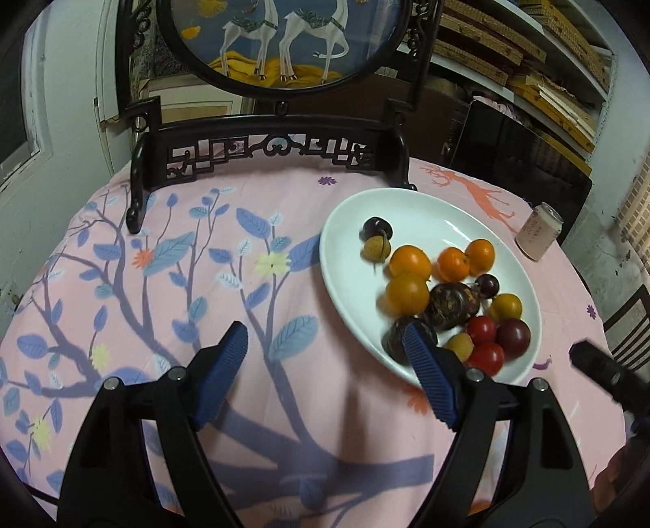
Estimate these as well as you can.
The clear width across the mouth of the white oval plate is 9.8in.
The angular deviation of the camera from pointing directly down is 43 degrees.
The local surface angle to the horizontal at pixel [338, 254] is 45 degrees.
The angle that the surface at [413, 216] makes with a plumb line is 63 degrees.
